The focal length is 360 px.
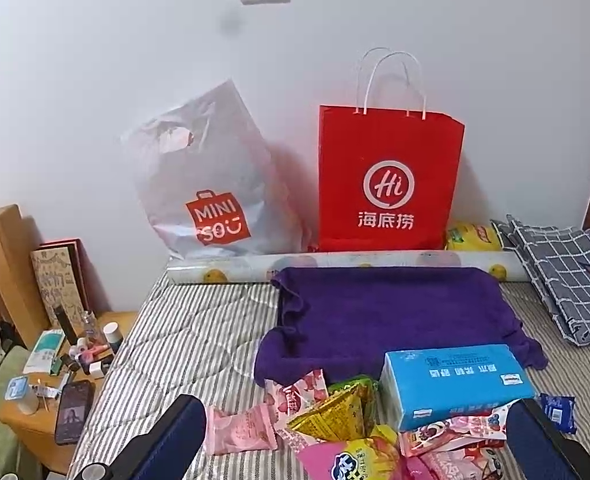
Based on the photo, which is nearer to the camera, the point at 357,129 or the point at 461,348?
the point at 461,348

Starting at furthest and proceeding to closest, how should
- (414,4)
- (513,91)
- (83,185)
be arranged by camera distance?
1. (83,185)
2. (513,91)
3. (414,4)

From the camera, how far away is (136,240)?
0.754 metres

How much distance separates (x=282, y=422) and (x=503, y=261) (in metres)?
0.484

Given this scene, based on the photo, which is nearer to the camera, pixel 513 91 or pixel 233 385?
pixel 233 385

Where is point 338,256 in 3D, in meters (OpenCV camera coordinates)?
(0.071, 0.026, 0.571)

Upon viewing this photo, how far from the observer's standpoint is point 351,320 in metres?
0.489

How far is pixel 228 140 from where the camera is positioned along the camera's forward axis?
0.492 m

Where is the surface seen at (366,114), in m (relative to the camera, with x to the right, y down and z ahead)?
(0.103, -0.195, 0.516)

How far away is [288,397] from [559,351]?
1.324ft

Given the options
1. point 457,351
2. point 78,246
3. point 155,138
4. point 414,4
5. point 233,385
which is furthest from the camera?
point 78,246

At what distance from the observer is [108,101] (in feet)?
2.046

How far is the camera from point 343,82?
1.988 feet

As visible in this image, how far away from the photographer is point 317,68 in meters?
0.598

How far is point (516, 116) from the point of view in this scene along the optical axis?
60.1 cm

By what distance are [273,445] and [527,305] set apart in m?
0.481

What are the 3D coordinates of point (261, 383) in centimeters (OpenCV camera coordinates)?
(-4.2, 16.2, 38.5)

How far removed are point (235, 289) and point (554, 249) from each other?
24.06 inches

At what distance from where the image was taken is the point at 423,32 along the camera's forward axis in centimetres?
55.1

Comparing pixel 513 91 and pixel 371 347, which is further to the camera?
pixel 513 91

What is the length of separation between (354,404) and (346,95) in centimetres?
53.1

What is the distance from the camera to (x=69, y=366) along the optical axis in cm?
63.2

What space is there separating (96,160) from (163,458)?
759 millimetres
